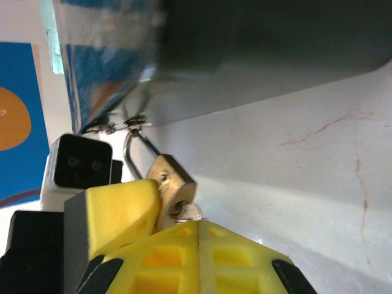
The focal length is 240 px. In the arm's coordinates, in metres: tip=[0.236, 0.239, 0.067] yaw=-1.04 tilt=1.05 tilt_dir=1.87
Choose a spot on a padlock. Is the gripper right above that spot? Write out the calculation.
Padlock: pixel (173, 179)
Spot straight below the gripper: (294, 198)
Gap right in the picture ≈ -0.020 m
Gap up in the picture ≈ 0.015 m
Picture right, in the arm's axes = (cos(yaw), sin(yaw)) = (cos(-1.04), sin(-1.04)) = (0.506, -0.862)
Picture up, in the arm's axes = (-sin(yaw), cos(yaw)) = (0.862, 0.506)
Move = gap right × picture right + gap up × picture up = -0.020 × (0.506, -0.862) + 0.015 × (0.862, 0.506) = (0.003, 0.025) m
Target = tip + move = (0.236, 0.239) + (0.003, 0.025) = (0.239, 0.264) m
Distance to move = √(0.003² + 0.025²) = 0.025 m
Lined up (within 0.02 m)? 0.025 ≥ 0.02, so no
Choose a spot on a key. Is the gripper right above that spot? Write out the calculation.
Key: pixel (187, 212)
Spot straight below the gripper: (294, 198)
Gap right in the picture ≈ -0.015 m
Gap up in the picture ≈ 0.001 m
Picture right, in the arm's axes = (cos(yaw), sin(yaw)) = (cos(-1.04), sin(-1.04)) = (0.506, -0.862)
Picture up, in the arm's axes = (-sin(yaw), cos(yaw)) = (0.862, 0.506)
Move = gap right × picture right + gap up × picture up = -0.015 × (0.506, -0.862) + 0.001 × (0.862, 0.506) = (-0.007, 0.013) m
Target = tip + move = (0.236, 0.239) + (-0.007, 0.013) = (0.229, 0.252) m
Distance to move = √((-0.007)² + 0.013²) = 0.015 m
Lined up (within 0.02 m)? 0.015 < 0.02, so yes
